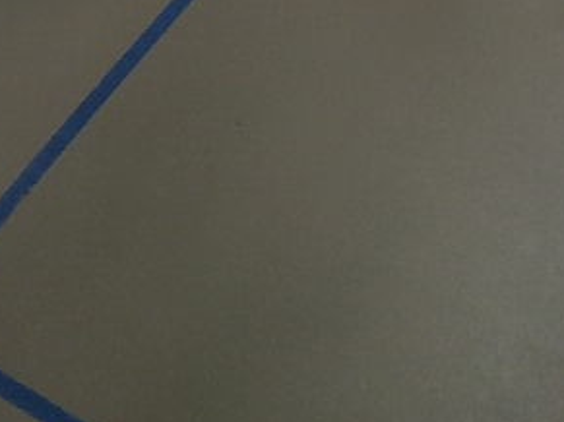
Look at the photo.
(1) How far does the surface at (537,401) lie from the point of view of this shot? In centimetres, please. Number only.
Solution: 45.3
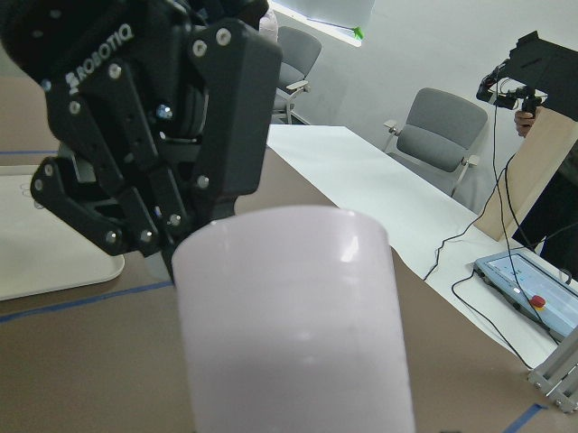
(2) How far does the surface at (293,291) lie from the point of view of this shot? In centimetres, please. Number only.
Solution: 11.9
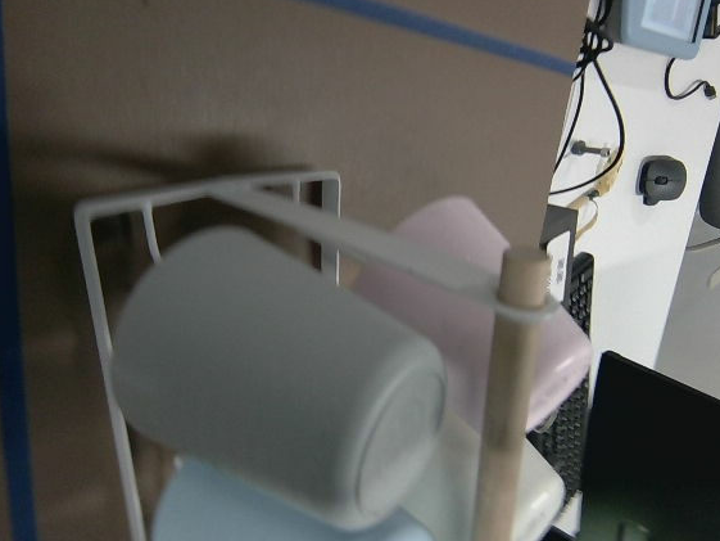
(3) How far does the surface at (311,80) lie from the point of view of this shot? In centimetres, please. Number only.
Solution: 30.5
